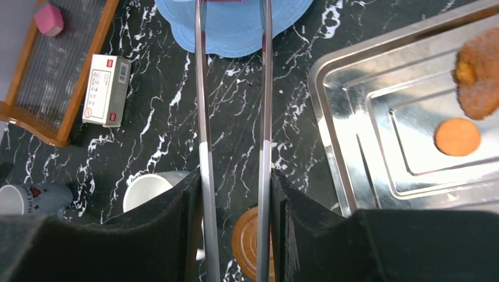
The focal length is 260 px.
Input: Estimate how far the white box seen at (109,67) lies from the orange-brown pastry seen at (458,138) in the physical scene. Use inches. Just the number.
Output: 19.2
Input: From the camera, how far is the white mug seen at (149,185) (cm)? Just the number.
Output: 32.6
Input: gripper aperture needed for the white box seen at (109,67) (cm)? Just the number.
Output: 6.2
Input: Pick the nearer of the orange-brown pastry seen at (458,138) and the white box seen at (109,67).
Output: orange-brown pastry
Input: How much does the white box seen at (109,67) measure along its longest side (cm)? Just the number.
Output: 11.2
